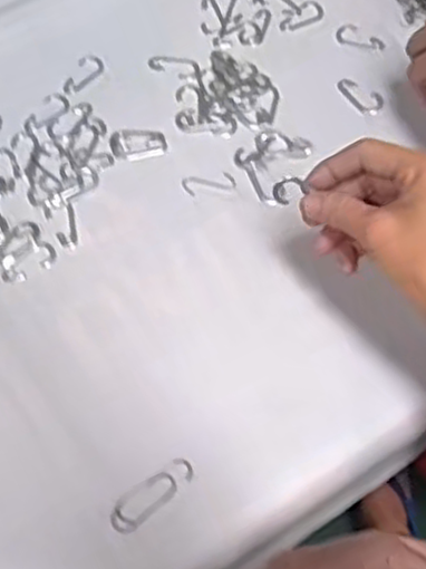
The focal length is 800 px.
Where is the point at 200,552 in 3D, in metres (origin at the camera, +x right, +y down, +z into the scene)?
(-0.007, 0.149, 0.435)

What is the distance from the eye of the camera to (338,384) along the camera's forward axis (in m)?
0.472

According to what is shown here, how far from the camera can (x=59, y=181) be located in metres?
0.542

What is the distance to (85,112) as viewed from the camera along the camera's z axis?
567mm

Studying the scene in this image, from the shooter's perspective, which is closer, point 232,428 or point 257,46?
point 232,428

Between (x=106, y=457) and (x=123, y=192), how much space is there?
0.590ft

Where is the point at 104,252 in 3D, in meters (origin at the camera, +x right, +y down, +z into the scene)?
(-0.069, -0.020, 0.519)

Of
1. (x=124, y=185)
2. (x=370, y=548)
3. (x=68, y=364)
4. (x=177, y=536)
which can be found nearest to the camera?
(x=370, y=548)

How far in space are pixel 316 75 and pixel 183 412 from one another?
0.879ft

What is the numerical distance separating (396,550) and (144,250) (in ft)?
1.026

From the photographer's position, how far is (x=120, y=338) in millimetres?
494

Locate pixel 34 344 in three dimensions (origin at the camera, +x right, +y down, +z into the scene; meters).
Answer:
(-0.109, 0.037, 0.494)

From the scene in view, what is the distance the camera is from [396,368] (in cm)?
47.7

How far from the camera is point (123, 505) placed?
17.49 inches

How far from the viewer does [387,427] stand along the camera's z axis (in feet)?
1.499

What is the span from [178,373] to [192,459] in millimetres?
54

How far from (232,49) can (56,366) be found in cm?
26.7

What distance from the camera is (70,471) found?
1.494ft

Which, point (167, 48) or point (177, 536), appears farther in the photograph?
point (167, 48)

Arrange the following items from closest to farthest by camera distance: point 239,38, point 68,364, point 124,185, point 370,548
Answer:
1. point 370,548
2. point 68,364
3. point 124,185
4. point 239,38

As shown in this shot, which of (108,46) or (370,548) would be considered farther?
(108,46)

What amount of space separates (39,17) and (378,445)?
1.288 feet

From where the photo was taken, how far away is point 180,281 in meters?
0.511
